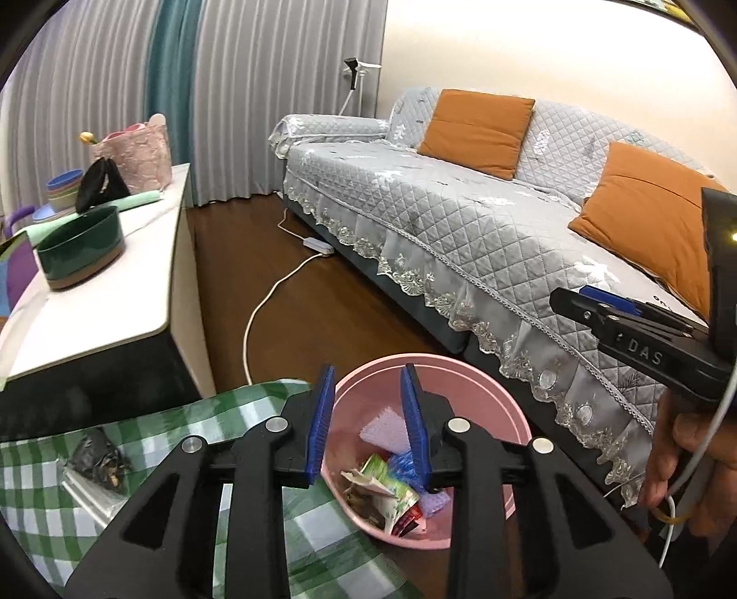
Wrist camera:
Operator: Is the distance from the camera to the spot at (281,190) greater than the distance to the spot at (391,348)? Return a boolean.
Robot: true
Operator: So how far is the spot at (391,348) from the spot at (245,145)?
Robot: approx 174.6 cm
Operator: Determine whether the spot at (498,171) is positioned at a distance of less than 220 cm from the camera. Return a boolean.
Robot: true
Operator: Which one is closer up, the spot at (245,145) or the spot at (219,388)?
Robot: I'd say the spot at (219,388).
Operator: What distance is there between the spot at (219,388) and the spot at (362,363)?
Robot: 37.1 cm or so.
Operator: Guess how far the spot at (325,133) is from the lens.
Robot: 139.4 cm, roughly.
